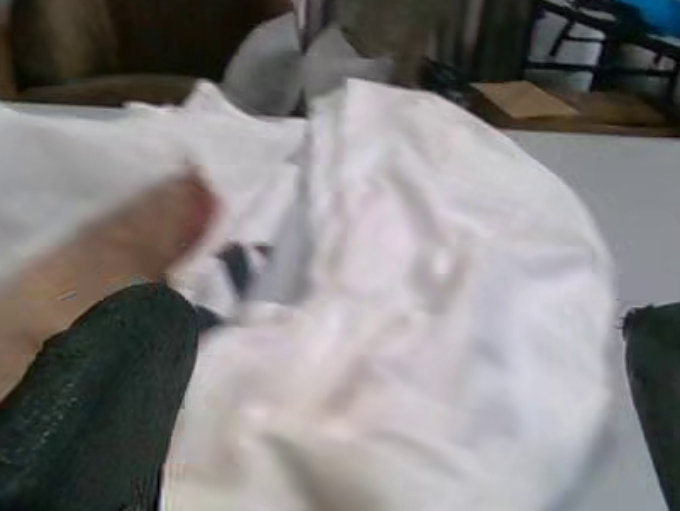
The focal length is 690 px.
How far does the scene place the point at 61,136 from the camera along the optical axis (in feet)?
0.75

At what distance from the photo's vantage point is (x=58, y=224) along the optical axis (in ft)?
0.72

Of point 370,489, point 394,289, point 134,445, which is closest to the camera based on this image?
point 134,445

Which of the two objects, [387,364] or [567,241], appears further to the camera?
[567,241]

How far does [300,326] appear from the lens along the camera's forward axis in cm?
27.3

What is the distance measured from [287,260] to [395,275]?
0.07 m

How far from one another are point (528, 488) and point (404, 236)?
7.93 inches

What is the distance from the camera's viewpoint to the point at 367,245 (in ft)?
1.33

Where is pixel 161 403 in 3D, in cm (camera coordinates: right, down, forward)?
(-2.2, 1.9, 8.7)

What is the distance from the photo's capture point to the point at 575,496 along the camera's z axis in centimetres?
25.5

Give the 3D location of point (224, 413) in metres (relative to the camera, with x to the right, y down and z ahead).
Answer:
(-0.036, 0.050, 0.217)

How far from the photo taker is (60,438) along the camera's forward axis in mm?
63

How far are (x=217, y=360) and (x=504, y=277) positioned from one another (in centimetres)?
18.2

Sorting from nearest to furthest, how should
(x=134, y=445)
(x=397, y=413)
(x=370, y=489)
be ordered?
(x=134, y=445) < (x=370, y=489) < (x=397, y=413)

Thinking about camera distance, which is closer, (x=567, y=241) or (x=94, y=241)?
(x=94, y=241)

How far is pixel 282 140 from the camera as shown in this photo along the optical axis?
1.932 feet

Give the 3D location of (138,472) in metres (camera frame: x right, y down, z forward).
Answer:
(-0.023, 0.025, 0.080)

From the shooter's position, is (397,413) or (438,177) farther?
(438,177)

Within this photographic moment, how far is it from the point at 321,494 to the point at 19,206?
0.405 ft

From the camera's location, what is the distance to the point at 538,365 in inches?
11.98

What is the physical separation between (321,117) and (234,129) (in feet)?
0.26

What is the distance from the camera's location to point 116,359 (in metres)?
0.07
